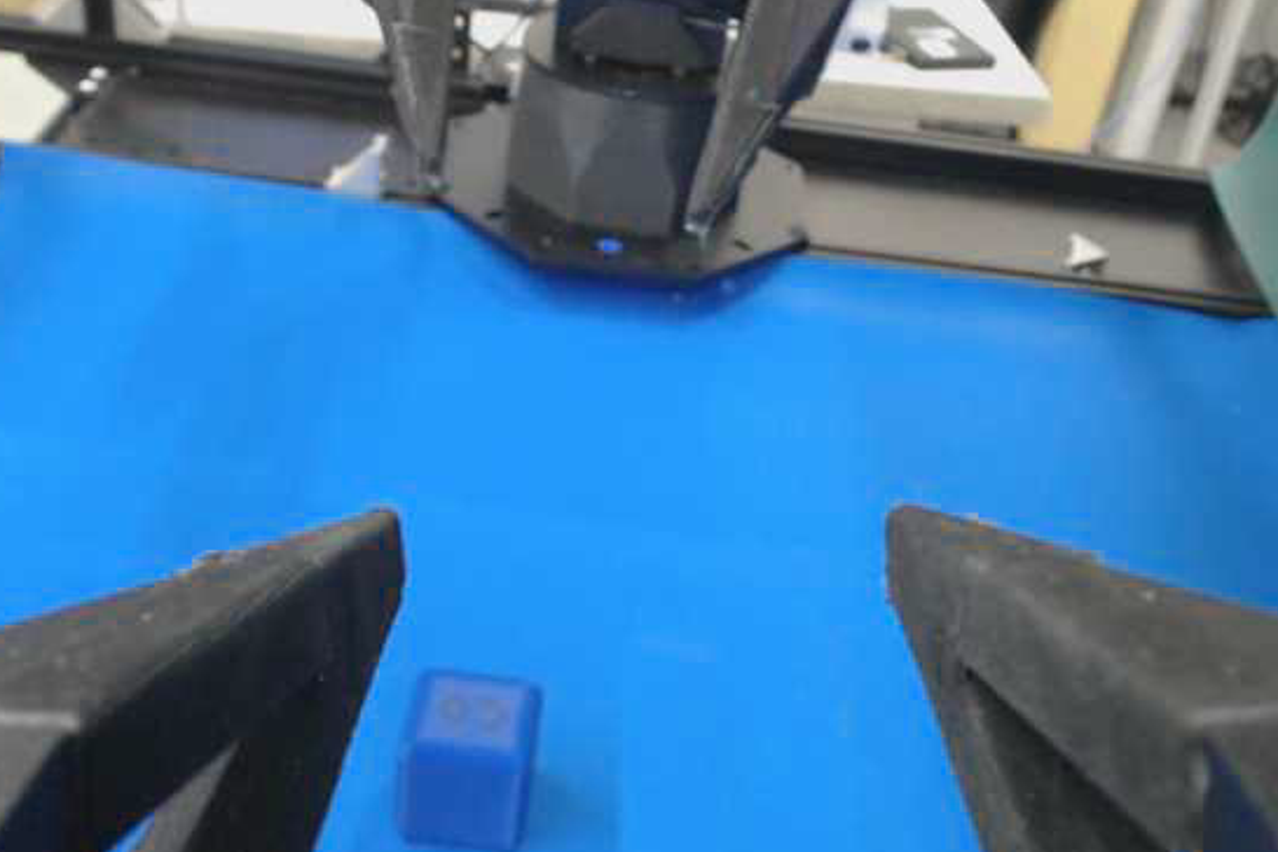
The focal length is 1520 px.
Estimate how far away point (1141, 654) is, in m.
0.101
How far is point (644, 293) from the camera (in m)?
0.756
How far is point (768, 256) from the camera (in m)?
0.782
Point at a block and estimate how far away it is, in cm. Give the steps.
Position in the image: (471, 757)
Opposite edges: (457, 849), (480, 677)
Span in pixels = √((480 - 457)² + (849 - 677)²) = 174 px
Physical span ≈ 5.5 cm
Distance from the camera = focal length · physical span / span in pixels = 1520 · 5.5 / 174 = 48.0 cm
